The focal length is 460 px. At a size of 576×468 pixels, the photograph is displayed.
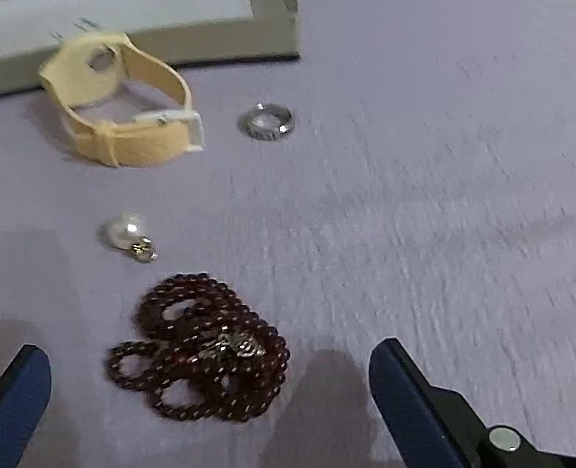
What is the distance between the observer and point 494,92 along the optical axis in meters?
0.229

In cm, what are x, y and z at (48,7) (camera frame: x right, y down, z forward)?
(-19.7, -19.6, 31.4)

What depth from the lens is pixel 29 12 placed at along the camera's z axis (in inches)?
12.17

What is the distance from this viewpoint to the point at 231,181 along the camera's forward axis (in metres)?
0.176

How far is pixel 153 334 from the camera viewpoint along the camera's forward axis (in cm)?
13.0

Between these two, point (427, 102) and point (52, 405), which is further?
point (427, 102)

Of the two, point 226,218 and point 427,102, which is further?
point 427,102

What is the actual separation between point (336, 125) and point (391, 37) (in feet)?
0.358

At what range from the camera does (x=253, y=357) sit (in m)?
0.125

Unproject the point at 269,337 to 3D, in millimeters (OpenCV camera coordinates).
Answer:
(-5, 30, 130)

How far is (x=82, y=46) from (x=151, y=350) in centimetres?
14.5

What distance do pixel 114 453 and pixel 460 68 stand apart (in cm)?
25.6

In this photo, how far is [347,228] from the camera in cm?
16.2

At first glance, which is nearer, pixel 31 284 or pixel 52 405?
pixel 52 405

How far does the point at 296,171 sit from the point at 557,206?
0.116 meters

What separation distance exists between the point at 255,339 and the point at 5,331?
3.31 inches

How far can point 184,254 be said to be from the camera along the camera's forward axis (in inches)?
6.01

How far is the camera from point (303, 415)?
0.118 m

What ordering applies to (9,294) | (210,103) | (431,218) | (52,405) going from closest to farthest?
(52,405) < (9,294) < (431,218) < (210,103)

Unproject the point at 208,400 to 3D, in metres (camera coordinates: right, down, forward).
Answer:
(-0.021, 0.046, 0.119)

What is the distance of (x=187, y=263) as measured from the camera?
0.151m

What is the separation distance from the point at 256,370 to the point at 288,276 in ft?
0.119

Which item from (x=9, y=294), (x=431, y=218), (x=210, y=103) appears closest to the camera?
(x=9, y=294)
